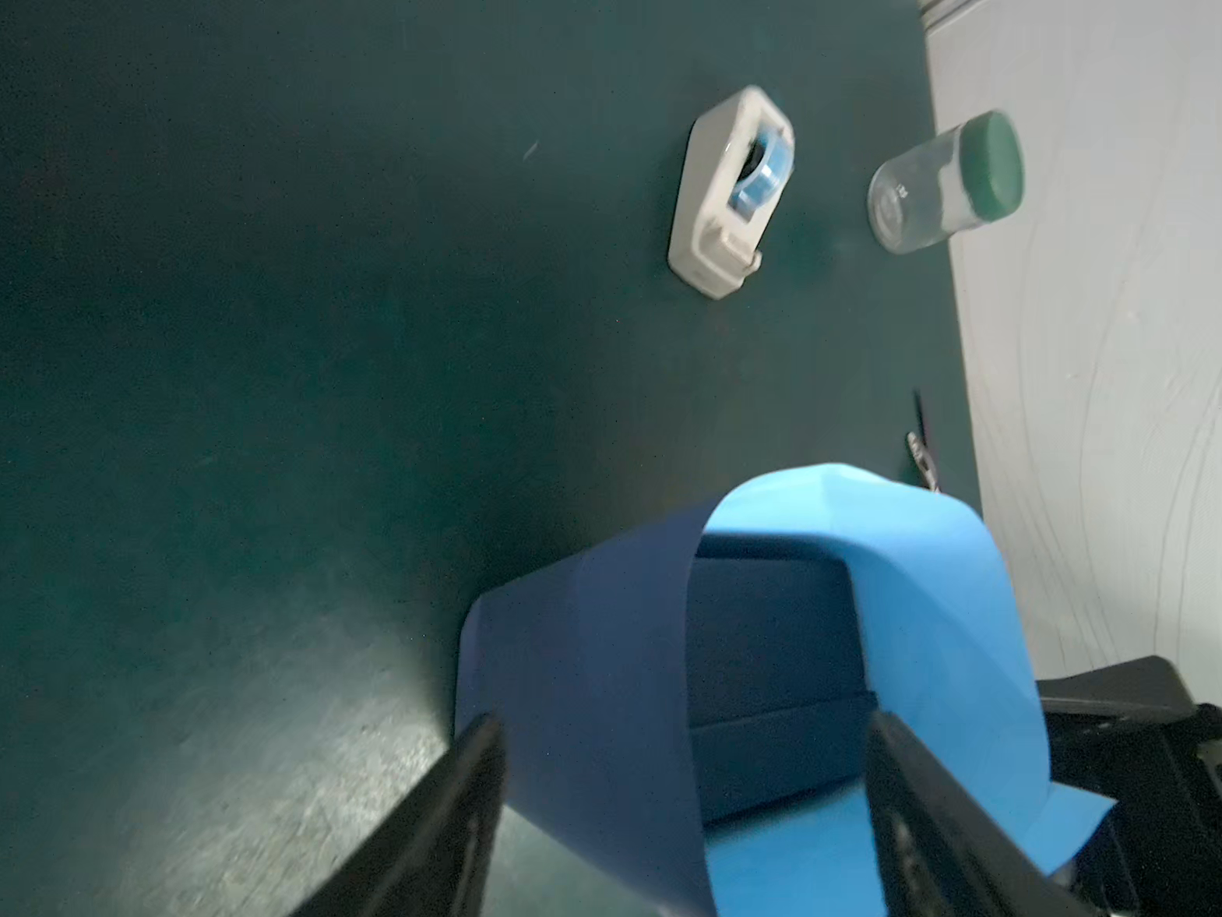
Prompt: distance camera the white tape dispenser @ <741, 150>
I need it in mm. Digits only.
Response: 338

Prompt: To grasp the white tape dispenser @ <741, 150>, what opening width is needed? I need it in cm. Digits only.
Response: 6.6

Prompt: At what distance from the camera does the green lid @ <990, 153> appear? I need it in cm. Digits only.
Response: 42.6

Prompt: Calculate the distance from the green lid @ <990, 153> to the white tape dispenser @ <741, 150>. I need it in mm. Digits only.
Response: 235

